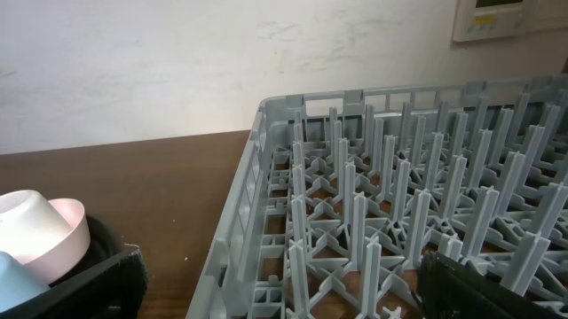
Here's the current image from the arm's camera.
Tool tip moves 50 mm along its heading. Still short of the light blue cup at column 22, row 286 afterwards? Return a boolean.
true
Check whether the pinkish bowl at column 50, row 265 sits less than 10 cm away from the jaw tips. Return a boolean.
false
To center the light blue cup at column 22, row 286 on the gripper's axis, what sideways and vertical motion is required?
Move the gripper 0.210 m to the left and 0.119 m down.
